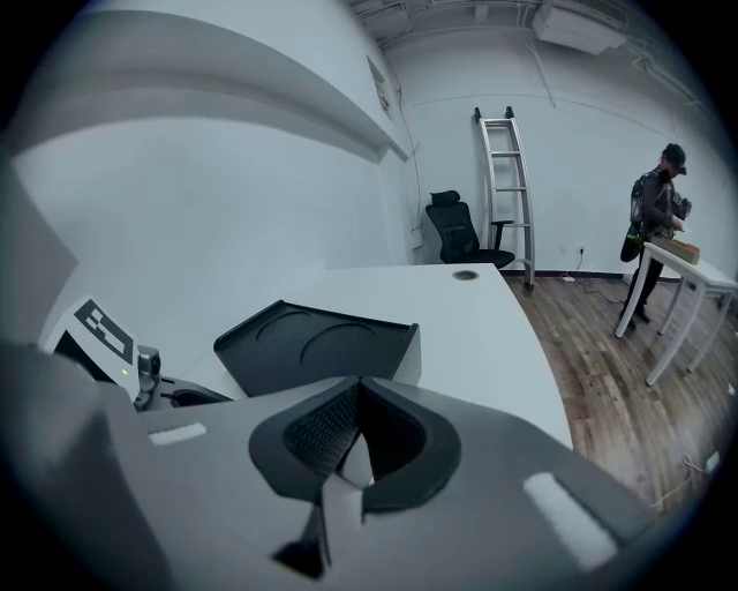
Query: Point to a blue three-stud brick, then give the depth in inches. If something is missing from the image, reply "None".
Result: None
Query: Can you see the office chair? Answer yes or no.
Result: yes
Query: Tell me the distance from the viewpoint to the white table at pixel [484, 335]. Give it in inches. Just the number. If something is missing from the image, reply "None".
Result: 9.2
